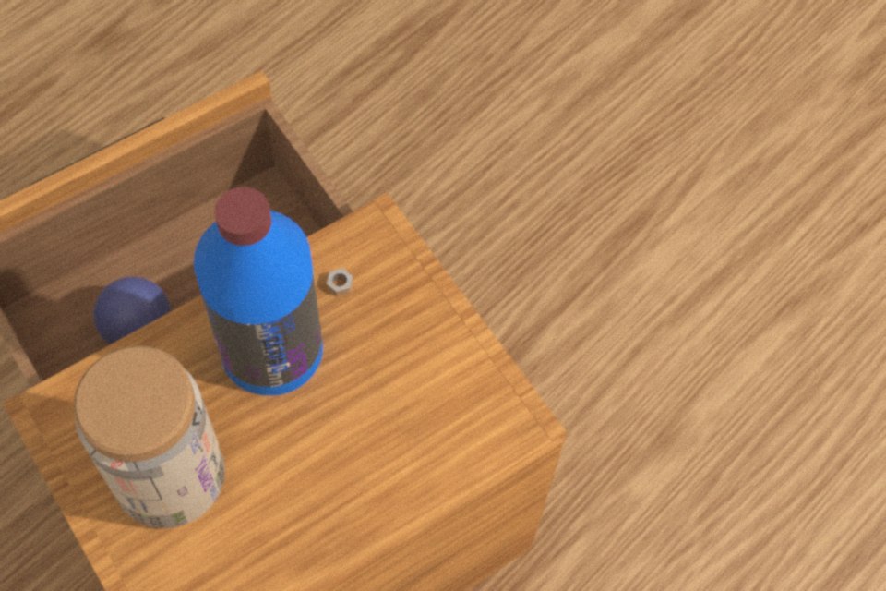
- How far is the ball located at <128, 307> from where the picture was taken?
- 37.3 inches
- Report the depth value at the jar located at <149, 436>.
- 27.7 inches
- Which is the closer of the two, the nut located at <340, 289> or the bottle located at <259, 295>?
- The bottle
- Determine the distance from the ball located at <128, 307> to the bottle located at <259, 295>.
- 9.6 inches
